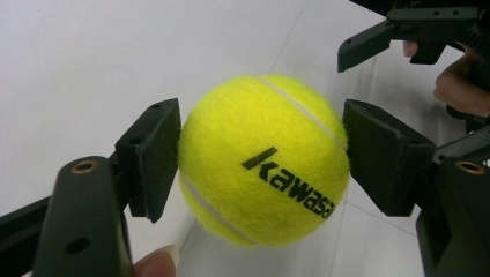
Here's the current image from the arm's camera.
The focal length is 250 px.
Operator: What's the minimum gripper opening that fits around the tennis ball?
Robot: Roughly 60mm.
